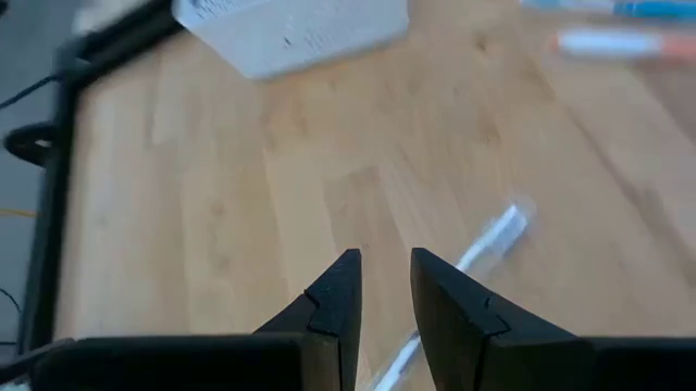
The pale stick at [484, 246] is at a depth of 227 millimetres.
From the viewpoint of this photo, the point at [265, 64] is 333 millimetres away.
Between the point at [557, 266] and the point at [542, 73], the one more in the foreground is the point at [557, 266].
Depth-wise, the point at [445, 100] exceeds the point at [576, 117] by 40 millimetres.
The range from the camera to the point at [103, 260] is 345 millimetres.
The depth of the point at [430, 333] is 87 millimetres.
As the crow flies, the point at [265, 64] to the point at [103, 260] is 250 millimetres.
Measured point to point, the pale stick at [484, 246] and the point at [557, 266] are 43 millimetres apart.
